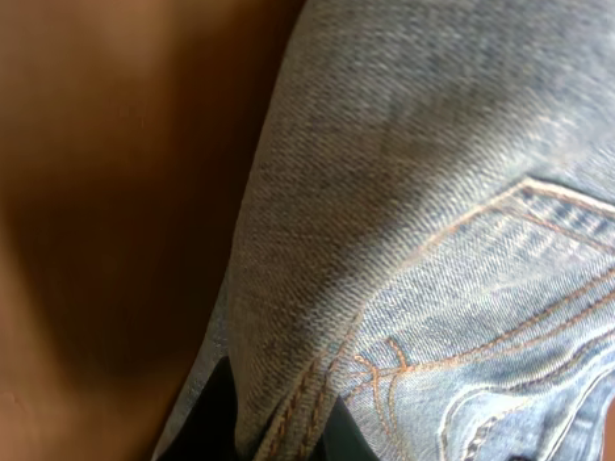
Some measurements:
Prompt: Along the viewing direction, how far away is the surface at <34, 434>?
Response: ~94 mm

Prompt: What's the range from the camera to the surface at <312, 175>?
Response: ~79 mm

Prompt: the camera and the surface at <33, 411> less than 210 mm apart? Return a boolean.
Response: True

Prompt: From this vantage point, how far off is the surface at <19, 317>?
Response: ~80 mm

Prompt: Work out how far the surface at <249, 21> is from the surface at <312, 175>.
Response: ~30 mm

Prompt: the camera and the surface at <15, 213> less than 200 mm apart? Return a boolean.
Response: True

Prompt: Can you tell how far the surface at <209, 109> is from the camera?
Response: ~78 mm

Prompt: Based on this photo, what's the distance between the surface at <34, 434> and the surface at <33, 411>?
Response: ~7 mm

